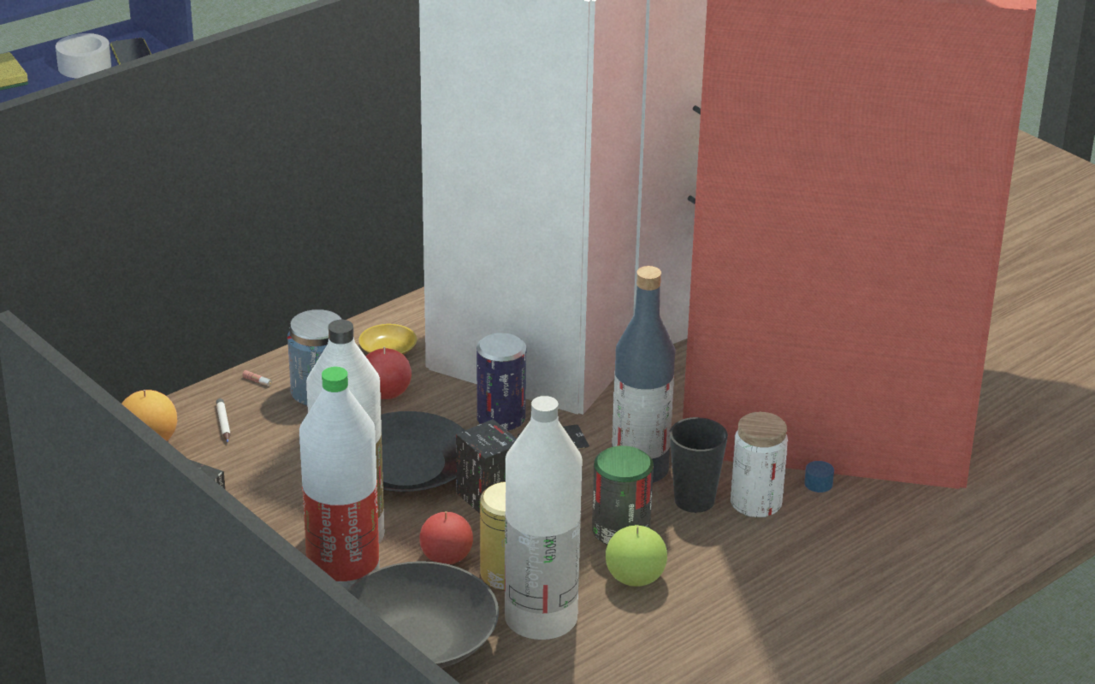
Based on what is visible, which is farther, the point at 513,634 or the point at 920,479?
the point at 920,479

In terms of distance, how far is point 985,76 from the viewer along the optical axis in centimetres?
262.0

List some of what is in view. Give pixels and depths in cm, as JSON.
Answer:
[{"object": "cup", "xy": [696, 462], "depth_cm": 283.4}]

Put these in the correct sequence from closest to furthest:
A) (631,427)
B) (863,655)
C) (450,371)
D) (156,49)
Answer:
(863,655) < (631,427) < (450,371) < (156,49)

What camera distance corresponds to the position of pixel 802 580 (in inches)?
109.37

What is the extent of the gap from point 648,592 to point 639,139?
62.3 cm

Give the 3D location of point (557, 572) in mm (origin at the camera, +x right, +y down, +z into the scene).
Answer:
(11, 269, 2626)

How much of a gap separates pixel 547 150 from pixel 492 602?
0.594 metres

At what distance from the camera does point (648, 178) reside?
9.933ft

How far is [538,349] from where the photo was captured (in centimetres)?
304.4

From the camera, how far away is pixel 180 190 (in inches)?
128.88

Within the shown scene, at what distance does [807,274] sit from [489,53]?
48.8 cm

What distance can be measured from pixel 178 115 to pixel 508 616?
0.963m

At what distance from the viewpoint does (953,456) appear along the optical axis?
2.914 meters

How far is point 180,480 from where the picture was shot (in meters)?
2.591

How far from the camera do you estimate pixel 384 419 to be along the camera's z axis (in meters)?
3.017

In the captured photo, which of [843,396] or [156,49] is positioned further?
[156,49]

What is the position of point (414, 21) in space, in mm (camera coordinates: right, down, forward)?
(-203, -489, 3436)
